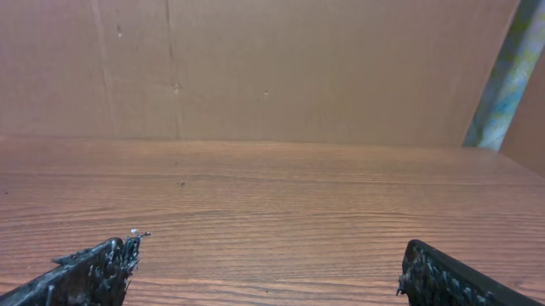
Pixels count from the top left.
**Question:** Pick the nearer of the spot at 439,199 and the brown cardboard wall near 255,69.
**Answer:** the spot at 439,199

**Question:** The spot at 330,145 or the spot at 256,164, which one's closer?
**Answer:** the spot at 256,164

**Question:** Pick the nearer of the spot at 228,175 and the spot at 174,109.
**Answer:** the spot at 228,175

